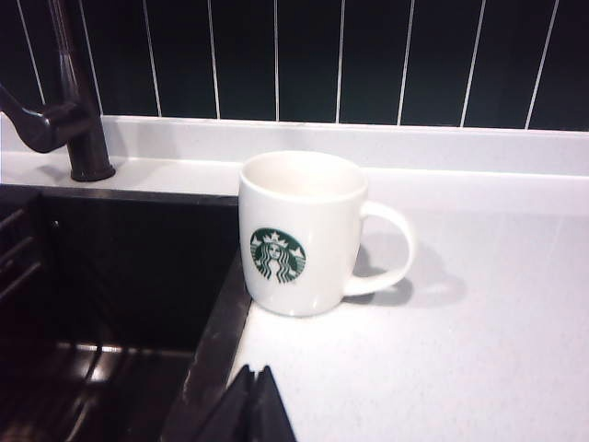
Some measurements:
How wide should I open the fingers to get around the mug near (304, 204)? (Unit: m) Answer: 0.111m
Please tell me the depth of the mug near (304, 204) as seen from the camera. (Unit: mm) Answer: 246mm
